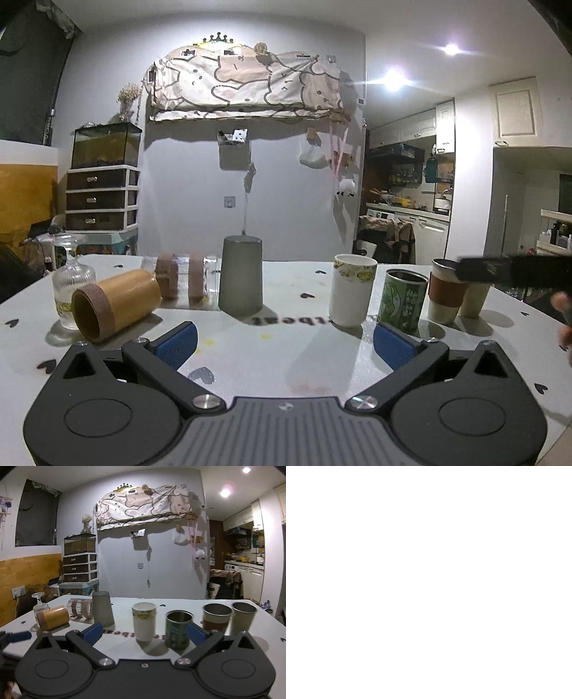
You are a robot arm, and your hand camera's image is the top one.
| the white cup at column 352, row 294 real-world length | 10.9 cm. |
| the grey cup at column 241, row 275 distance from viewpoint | 39.3 cm. |
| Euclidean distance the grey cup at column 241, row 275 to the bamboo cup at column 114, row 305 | 18.7 cm. |
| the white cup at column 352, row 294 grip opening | 5.9 cm. |
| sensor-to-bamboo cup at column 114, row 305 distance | 27.0 cm. |
